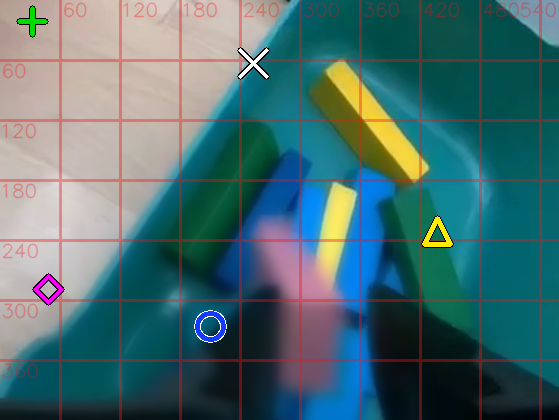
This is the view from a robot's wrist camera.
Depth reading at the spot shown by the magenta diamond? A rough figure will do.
Its depth is about 20 centimetres.
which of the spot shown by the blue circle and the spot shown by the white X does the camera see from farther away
It's the spot shown by the blue circle.
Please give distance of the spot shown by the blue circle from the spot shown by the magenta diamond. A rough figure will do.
My estimate is 7 centimetres.
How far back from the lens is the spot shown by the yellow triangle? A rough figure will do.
25 centimetres or so.
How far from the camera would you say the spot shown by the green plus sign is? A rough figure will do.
It's 23 centimetres away.
